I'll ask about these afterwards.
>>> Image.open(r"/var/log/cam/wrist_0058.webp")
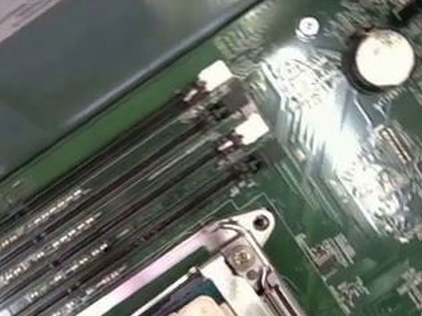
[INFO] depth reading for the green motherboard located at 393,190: 7.7 inches
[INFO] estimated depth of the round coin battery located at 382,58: 7.5 inches
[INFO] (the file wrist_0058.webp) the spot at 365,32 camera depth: 7.5 inches
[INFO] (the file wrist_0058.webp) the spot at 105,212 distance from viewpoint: 7.1 inches
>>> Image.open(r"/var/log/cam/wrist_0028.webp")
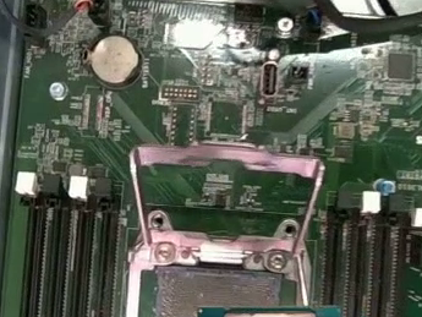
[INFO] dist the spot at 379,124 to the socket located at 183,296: 4.4 inches
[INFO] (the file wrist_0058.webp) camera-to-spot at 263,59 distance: 7.6 inches
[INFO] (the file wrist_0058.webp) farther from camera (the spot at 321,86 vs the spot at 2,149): the spot at 321,86
